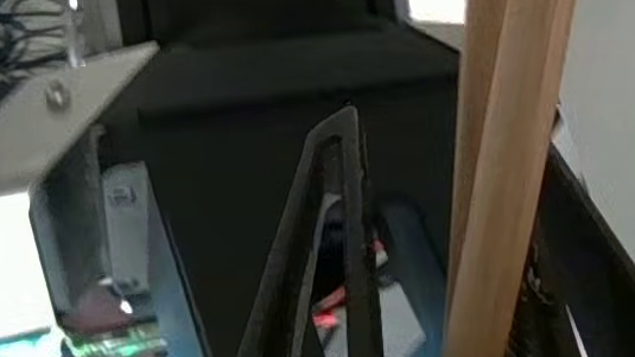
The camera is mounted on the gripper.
Operator: How far away does point (137, 40) sit from the point where this was shot in cm?
Robot: ~38.3 centimetres
Operator: What's the z-distance of point (33, 326) from the camera in cm?
Robot: ~39.8 centimetres
Operator: How far apart are point (137, 40) and point (435, 161) in real space, point to point in cm?
Robot: ~16.0 centimetres
Operator: I'd like the distance from the camera to point (82, 225). (in cm)
Robot: ~35.1 centimetres
